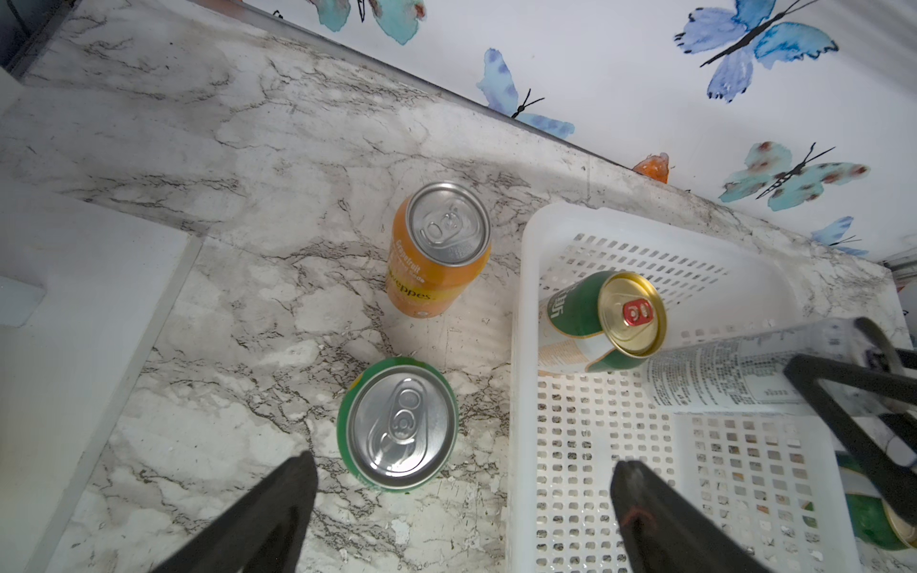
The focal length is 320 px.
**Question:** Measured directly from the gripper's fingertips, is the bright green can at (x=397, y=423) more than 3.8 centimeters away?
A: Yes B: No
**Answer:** A

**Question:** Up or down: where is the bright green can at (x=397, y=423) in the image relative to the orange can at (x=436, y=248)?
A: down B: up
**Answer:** A

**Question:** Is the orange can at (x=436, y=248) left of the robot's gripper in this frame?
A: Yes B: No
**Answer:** A

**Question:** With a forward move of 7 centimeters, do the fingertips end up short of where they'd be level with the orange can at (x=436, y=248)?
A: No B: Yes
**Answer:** B

